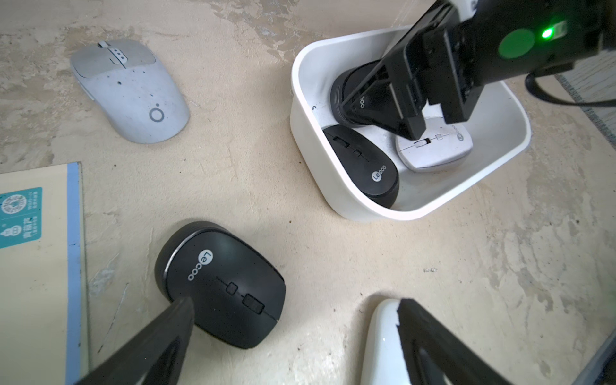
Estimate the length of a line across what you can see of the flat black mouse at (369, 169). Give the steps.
Actual size ≈ 8.9 cm
Edges: (331, 126), (396, 198)
Size in the image = √((396 - 331)² + (198 - 126)²) = 97 px
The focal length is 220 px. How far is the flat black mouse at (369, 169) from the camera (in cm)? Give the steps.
Depth = focal length × actual size / size in the image = 220 × 8.9 / 97 = 20.2 cm
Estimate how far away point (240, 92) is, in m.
0.232
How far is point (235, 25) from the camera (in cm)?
26.6
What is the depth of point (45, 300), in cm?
13.8
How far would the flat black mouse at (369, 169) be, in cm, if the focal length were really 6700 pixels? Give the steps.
Depth = focal length × actual size / size in the image = 6700 × 8.9 / 97 = 614.7 cm
